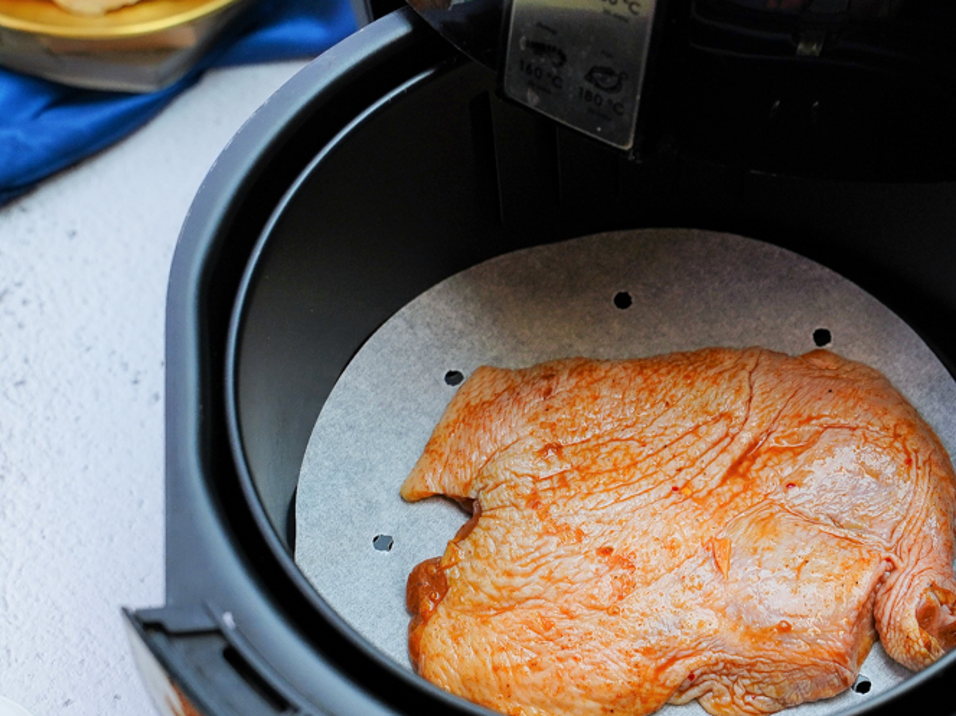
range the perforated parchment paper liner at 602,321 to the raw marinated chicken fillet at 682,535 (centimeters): 9.1
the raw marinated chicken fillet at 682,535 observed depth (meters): 0.525
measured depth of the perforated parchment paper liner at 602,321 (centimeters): 58.9
